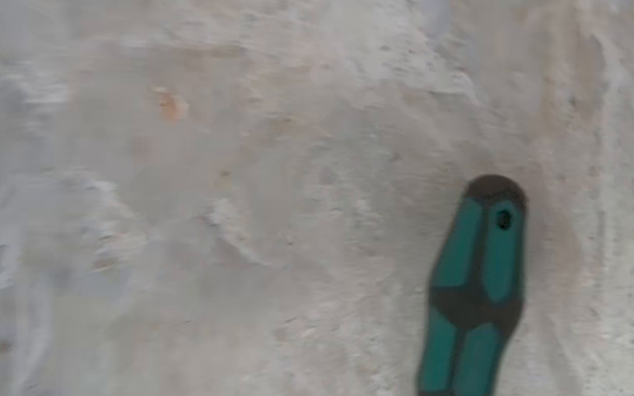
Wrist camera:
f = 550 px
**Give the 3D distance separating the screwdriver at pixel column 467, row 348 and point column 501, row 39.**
A string stretched from the screwdriver at pixel column 467, row 348 to point column 501, row 39 would measure 0.087 meters.

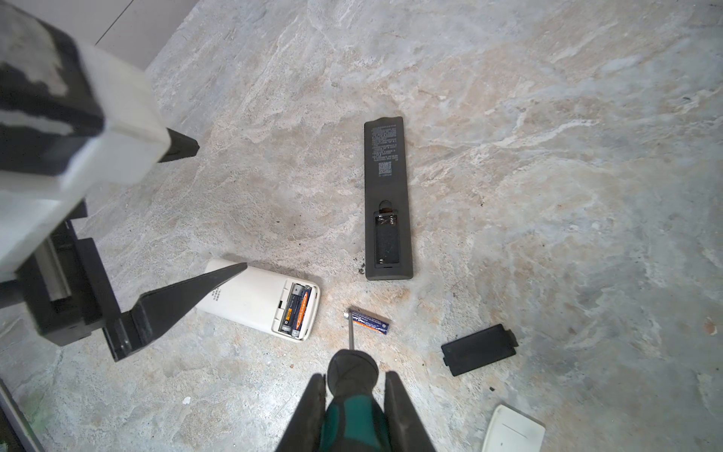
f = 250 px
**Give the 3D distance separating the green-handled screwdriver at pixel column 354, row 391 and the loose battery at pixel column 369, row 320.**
A string stretched from the green-handled screwdriver at pixel column 354, row 391 to the loose battery at pixel column 369, row 320 would measure 0.156 meters.

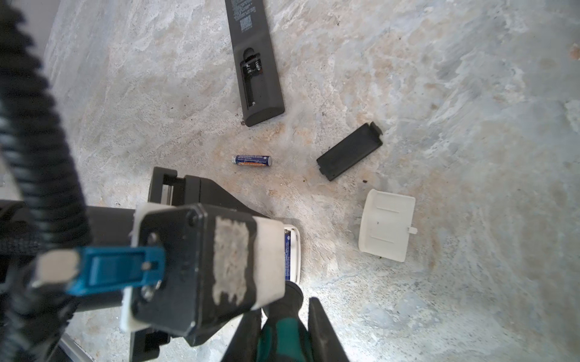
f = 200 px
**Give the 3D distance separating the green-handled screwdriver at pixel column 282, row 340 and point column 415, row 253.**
A string stretched from the green-handled screwdriver at pixel column 282, row 340 to point column 415, row 253 would measure 0.141 meters.

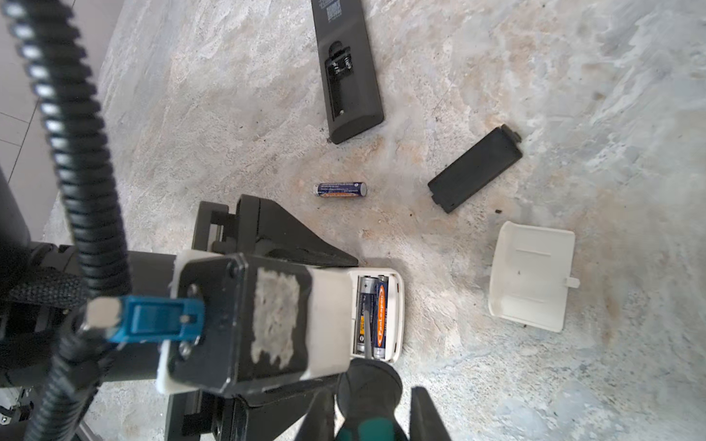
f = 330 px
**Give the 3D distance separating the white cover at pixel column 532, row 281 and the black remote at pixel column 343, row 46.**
A string stretched from the white cover at pixel column 532, row 281 to the black remote at pixel column 343, row 46 would measure 0.209 meters.

